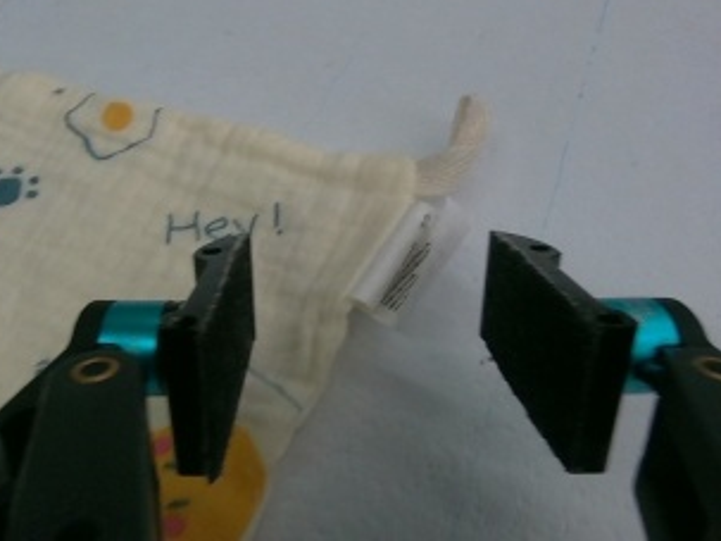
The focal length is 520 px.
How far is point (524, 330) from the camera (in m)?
0.086
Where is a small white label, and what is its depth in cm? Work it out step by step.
Location: (429, 232)
Edges: (388, 239), (432, 275)
Size in pixels = √((432 − 388)² + (275 − 239)²) = 57 px
Real size ≈ 1.5 cm
Distance from the camera = focal length × real size / size in pixels = 520 × 1.5 / 57 = 13.7 cm
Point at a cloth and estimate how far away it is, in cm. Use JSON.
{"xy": [24, 196], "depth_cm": 15.0}
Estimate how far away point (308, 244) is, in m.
0.138
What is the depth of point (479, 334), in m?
0.124
